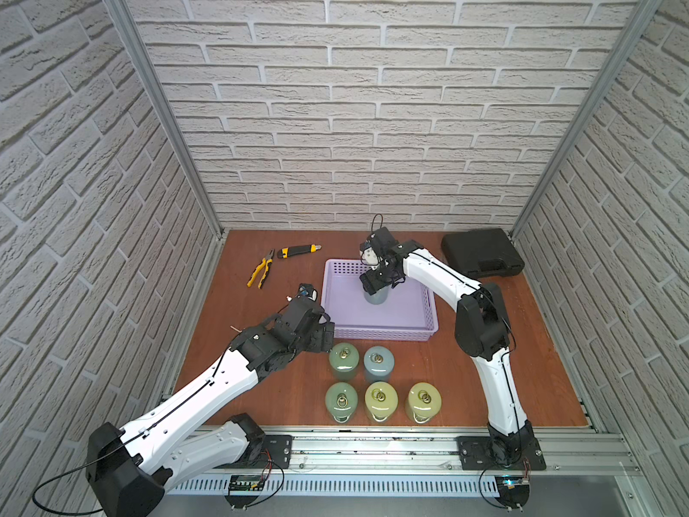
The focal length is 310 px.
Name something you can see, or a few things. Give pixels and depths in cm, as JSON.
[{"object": "lavender perforated plastic basket", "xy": [411, 310], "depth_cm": 100.6}, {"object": "yellow black utility knife", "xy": [282, 253], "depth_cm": 113.8}, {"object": "aluminium base rail", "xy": [318, 465], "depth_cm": 74.7}, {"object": "yellow black pliers", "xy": [265, 263], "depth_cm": 110.4}, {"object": "black plastic tool case", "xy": [488, 252], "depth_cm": 110.0}]
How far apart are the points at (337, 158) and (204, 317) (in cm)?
67.1
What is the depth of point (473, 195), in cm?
114.1
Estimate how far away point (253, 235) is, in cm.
122.6
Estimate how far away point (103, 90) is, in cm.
68.0
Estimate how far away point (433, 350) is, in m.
0.922
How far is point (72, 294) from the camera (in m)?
0.612
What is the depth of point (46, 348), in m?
0.561
